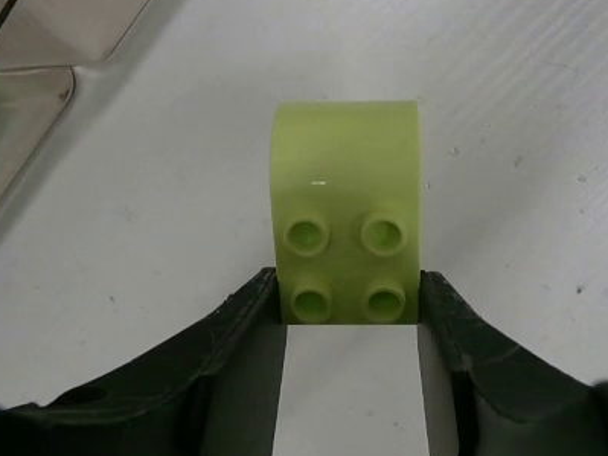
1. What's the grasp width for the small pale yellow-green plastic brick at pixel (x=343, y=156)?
roughly 3.2 centimetres
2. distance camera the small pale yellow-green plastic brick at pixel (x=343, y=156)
roughly 12.7 centimetres
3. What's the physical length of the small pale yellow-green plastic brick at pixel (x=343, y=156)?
roughly 5.0 centimetres
